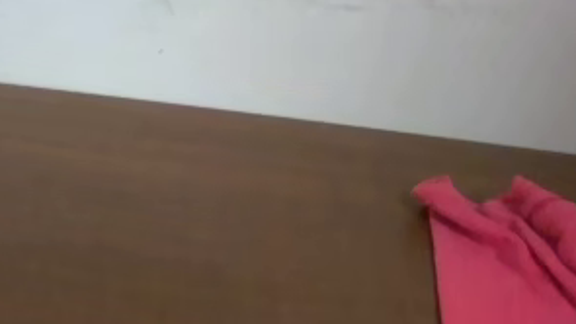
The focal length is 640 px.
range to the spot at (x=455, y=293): 41.8 cm.
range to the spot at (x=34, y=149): 49.7 cm.
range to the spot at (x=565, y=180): 60.7 cm.
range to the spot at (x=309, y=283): 40.5 cm.
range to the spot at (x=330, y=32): 60.0 cm.
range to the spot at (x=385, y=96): 63.2 cm.
